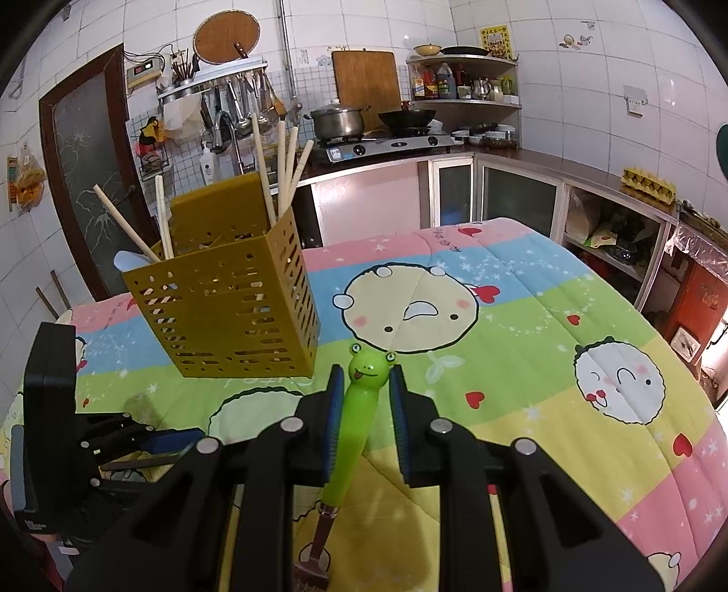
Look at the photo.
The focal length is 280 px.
Operator: which one closer to camera, the point at (252, 459) or the point at (268, 357)?
Robot: point at (252, 459)
Operator: which one closer to camera, the point at (572, 295) or the point at (396, 498)?
Robot: point at (396, 498)
Operator: which one closer to camera, the point at (558, 180) or the point at (402, 86)?
Robot: point at (558, 180)
Operator: the camera and the point at (222, 110) less than 2100 mm apart?
Robot: yes
Operator: How much is the distance from the point at (396, 498) to the point at (572, 295)? Measure in millimetres.
Robot: 262
Operator: Let me check the distance from the point at (268, 357) to the point at (252, 459). Measure in millimetres.
Robot: 170
Operator: Report the point-to-point distance between the point at (558, 180) and the point at (222, 110). Measure in millimetres.
Robot: 1538
